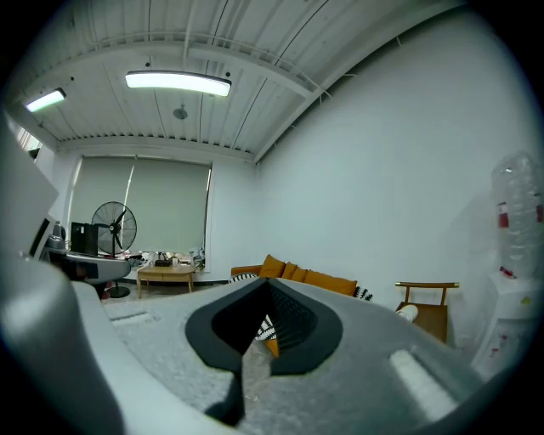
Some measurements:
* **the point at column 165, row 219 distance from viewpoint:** 2076 millimeters.
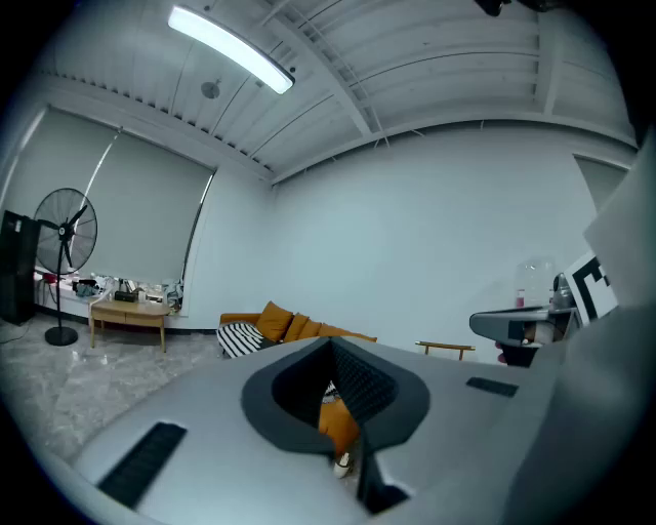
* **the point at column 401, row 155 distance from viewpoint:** 1317 millimeters.
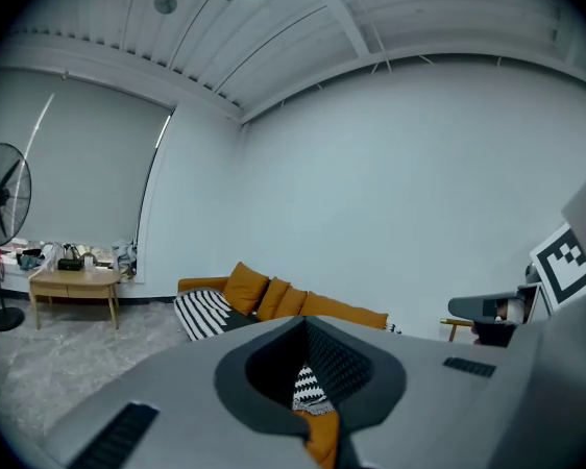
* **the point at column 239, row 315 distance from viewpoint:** 1116 millimeters.
